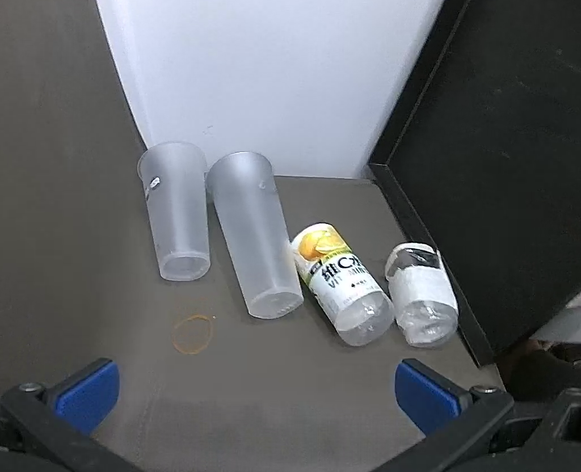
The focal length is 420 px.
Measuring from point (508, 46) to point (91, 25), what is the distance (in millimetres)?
439

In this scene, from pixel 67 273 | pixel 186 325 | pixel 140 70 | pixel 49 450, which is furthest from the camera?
pixel 140 70

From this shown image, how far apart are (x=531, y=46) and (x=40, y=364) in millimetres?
519

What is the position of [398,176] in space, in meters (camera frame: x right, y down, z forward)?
(0.154, -0.086, 0.594)

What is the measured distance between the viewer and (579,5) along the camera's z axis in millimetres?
293

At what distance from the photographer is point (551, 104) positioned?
13.69 inches

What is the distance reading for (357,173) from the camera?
25.68 inches

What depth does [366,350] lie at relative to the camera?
0.414 meters

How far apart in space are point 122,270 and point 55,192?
0.414 ft

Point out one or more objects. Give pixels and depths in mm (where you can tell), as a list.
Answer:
- rubber band (193, 332)
- clear bottle (421, 295)
- yellow-labelled vitamin drink bottle (339, 283): 408 mm
- taller cup (255, 235): 441 mm
- grey leather mat (263, 411): 350 mm
- shorter cup (174, 213): 436 mm

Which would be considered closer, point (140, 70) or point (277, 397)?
point (277, 397)

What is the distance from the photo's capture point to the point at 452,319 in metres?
0.402

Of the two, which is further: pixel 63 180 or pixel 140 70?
pixel 140 70

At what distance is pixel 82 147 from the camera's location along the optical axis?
1.151 ft

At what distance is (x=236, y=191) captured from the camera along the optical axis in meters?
0.468

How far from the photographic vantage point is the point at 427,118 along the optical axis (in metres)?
0.526

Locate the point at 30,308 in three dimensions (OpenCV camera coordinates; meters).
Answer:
(-0.171, 0.046, 0.241)

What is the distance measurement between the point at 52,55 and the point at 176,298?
0.265 m
